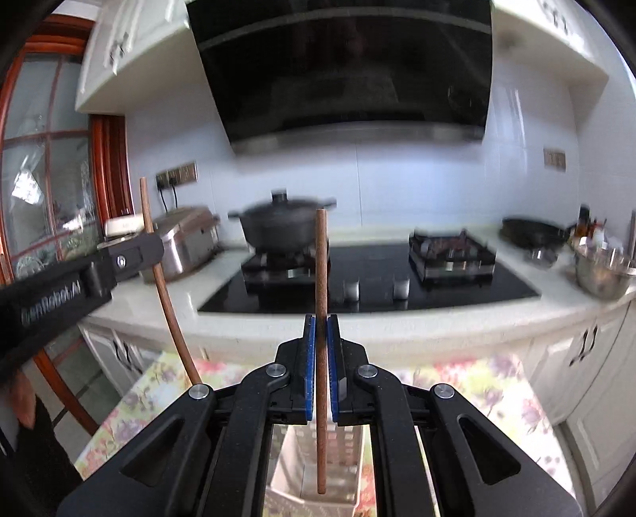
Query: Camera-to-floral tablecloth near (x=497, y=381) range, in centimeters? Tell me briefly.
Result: Close to 32.8 cm.
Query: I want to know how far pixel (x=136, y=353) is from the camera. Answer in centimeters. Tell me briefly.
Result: 56.3 cm, roughly.
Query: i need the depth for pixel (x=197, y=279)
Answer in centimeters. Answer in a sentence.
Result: Its depth is about 70.5 cm.
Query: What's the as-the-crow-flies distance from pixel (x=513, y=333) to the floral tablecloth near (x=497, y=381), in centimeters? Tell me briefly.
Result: 9.6 cm
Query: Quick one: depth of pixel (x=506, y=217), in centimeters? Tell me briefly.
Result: Around 80.9 cm.
